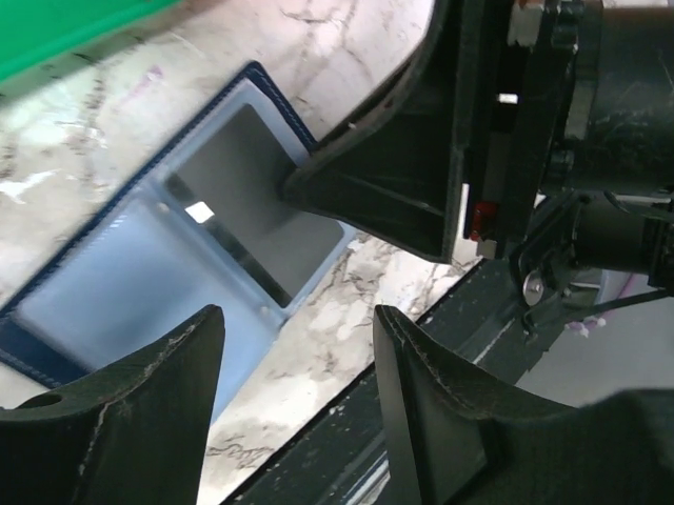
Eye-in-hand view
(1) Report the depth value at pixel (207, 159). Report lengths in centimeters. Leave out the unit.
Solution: 19.2
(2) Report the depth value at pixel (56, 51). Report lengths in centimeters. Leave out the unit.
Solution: 13.5
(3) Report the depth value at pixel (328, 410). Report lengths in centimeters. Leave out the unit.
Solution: 26.8
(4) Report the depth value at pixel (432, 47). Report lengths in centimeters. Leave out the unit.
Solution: 12.8
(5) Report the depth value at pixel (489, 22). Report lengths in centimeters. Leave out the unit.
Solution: 11.6
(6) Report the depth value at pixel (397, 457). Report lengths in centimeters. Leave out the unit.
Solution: 10.5
